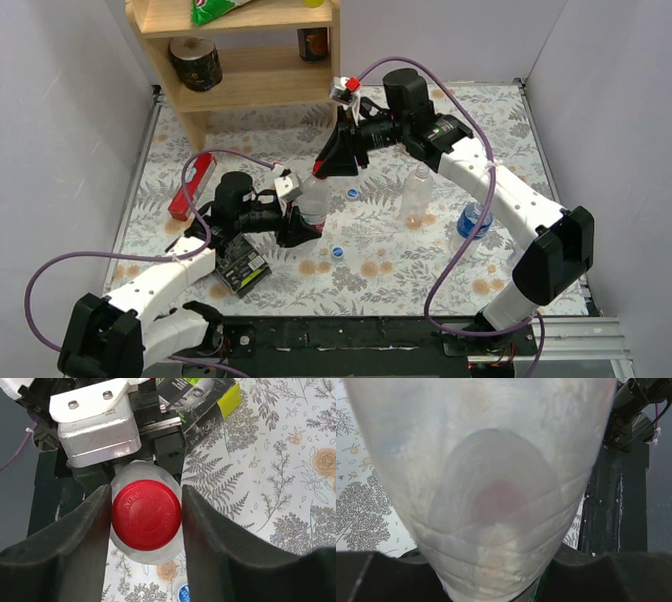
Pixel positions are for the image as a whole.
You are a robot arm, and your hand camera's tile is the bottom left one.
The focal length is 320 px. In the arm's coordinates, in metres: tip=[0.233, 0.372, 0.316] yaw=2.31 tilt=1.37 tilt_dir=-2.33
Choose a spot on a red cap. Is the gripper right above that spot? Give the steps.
Red cap: pixel (146, 512)
Going straight down, the gripper lands at: (146, 492)
Error right in the image ≈ 0.002 m
Error up in the image ≈ -0.011 m
Image right, in the arm's axes = (cos(yaw), sin(yaw)) = (cos(2.31), sin(2.31)) = (-0.674, 0.739)
Image up, in the arm's axes = (-sin(yaw), cos(yaw)) = (-0.739, -0.674)
Move = error right × image right + error up × image up = 0.002 × (-0.674, 0.739) + (-0.011) × (-0.739, -0.674) = (0.007, 0.009) m
Target = tip + move = (0.233, 0.372) + (0.007, 0.009) = (0.240, 0.381) m
Length of the move = √(0.007² + 0.009²) = 0.011 m
Lined up (within 0.02 m)? 0.011 < 0.02, so yes
